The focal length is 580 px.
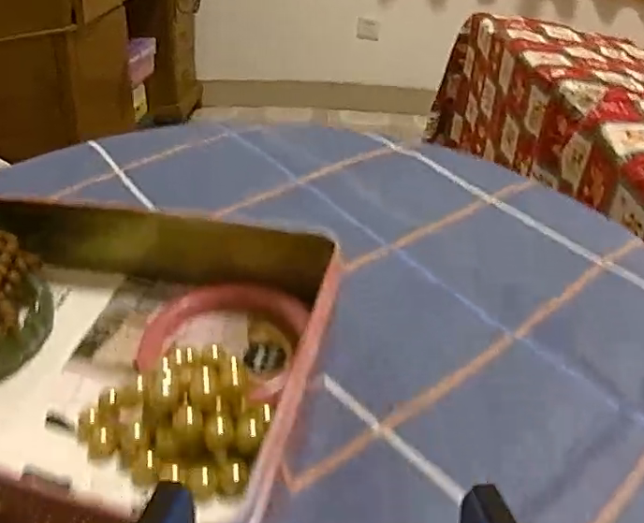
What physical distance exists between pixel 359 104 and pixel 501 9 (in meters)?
0.708

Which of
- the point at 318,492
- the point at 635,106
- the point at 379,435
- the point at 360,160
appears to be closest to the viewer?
the point at 318,492

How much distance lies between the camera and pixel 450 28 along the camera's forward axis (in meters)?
2.134

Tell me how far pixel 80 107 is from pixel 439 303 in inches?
43.01

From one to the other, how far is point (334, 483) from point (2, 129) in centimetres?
124.6

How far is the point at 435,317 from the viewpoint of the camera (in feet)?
0.906

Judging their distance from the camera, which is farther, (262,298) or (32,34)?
(32,34)

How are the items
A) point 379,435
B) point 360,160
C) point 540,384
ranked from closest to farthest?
1. point 379,435
2. point 540,384
3. point 360,160

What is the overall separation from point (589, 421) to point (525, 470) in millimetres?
42

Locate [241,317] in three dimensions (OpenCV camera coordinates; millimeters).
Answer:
(-38, 26, 267)

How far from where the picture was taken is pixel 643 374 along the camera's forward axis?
240 millimetres

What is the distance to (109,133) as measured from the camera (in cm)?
131.9

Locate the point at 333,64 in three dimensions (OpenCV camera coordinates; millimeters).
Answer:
(47, -809, 2248)

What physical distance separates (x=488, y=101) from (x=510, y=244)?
2.925 ft

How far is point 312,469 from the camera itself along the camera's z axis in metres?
0.200

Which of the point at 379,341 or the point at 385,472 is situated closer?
the point at 385,472

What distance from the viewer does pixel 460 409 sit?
22.6cm

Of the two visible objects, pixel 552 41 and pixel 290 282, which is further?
pixel 552 41

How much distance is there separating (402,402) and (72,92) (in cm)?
111.2

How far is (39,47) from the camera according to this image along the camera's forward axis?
103.0 cm

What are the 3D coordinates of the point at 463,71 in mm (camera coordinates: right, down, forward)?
(352, -487, 1367)

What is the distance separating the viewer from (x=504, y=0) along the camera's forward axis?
80.31 inches

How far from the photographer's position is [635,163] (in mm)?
536
